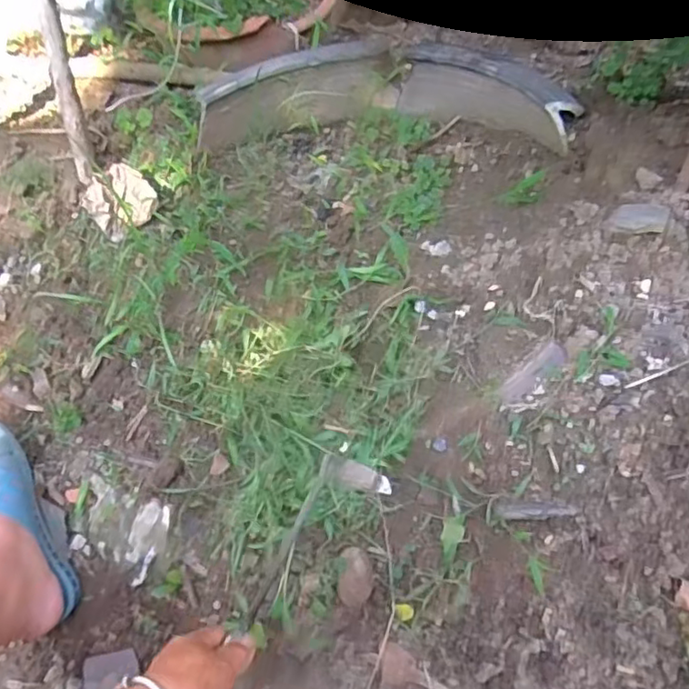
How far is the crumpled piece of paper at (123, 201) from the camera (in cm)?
91.2
